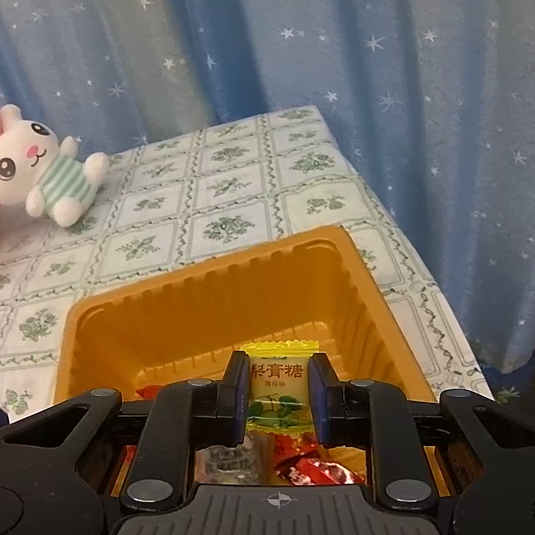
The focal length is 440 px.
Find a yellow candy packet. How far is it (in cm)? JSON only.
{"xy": [278, 407], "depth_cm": 12.7}
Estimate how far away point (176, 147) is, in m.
0.63
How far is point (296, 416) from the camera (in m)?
0.13
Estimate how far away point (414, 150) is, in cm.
73.2
